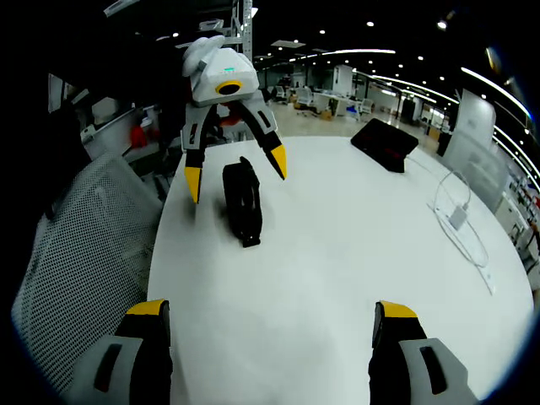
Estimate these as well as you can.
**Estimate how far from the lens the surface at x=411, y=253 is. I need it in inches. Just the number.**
8.3

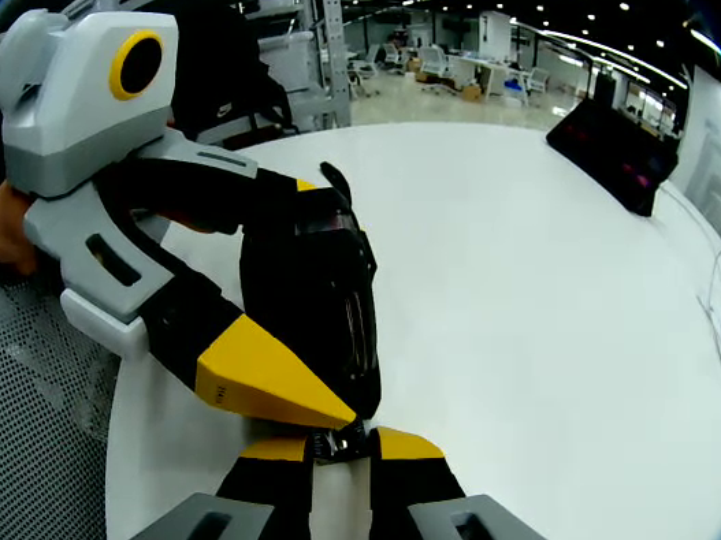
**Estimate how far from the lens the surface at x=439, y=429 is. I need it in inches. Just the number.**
4.8

